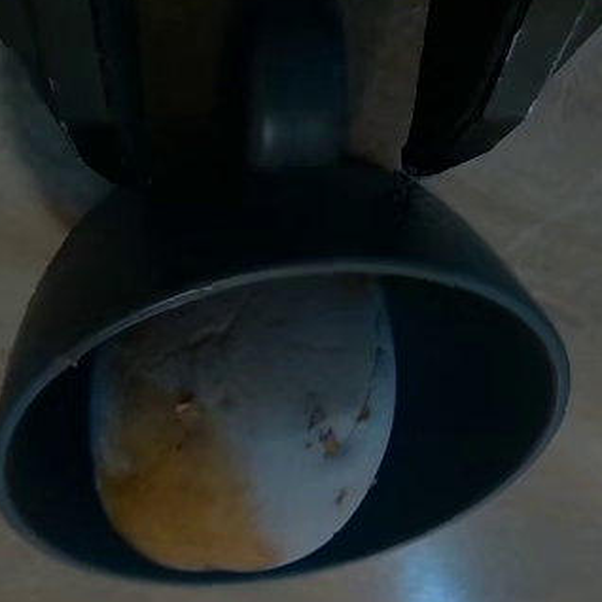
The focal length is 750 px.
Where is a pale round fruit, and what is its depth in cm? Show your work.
Pixel: (243, 406)
Endpoints: (94, 452), (393, 406)
Apparent span = sqrt((393 - 94)^2 + (452 - 406)^2) = 303 px
Actual span: about 5.2 cm
Distance from the camera = focal length * actual span / apparent span = 750 * 5.2 / 303 = 12.9 cm
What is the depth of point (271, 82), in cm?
11.6
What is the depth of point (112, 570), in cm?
14.0
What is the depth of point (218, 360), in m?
0.118
